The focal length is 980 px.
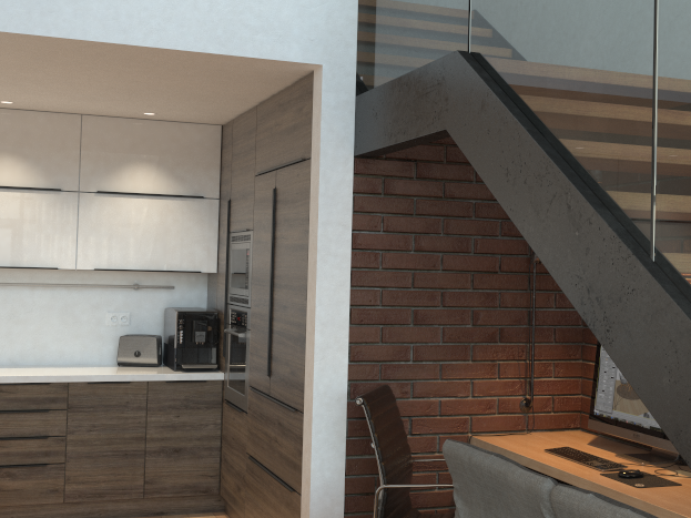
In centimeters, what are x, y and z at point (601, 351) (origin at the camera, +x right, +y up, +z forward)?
(113, -41, 433)

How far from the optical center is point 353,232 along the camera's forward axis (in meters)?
4.38

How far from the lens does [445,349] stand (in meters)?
4.52

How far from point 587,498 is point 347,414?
83.7 inches

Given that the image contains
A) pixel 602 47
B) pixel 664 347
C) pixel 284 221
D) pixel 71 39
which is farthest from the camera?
pixel 284 221

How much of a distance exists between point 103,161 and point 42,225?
1.74 ft

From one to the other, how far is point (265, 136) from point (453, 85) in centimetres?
200

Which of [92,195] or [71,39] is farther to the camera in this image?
[92,195]

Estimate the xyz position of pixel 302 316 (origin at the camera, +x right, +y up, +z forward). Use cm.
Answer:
(-20, -26, 450)

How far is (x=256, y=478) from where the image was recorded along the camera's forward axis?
519cm

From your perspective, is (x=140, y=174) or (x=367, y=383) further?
(x=140, y=174)

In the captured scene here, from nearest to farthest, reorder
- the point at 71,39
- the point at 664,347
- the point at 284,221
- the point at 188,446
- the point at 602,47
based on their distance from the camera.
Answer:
the point at 664,347
the point at 602,47
the point at 71,39
the point at 284,221
the point at 188,446

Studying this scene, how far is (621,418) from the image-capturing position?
4.13m

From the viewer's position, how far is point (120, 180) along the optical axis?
6.08 metres

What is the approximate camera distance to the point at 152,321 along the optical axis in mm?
6465

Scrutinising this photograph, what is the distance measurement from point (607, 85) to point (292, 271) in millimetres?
2345

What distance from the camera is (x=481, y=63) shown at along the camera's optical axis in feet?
10.8

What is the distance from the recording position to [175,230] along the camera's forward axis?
6.20 m

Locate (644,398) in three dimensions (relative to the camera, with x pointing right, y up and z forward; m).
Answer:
(0.72, -0.33, 2.35)

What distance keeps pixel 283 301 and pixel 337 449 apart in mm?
828

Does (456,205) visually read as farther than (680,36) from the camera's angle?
Yes

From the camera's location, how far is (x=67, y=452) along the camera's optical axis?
18.8ft

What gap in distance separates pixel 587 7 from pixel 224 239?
3.75 metres
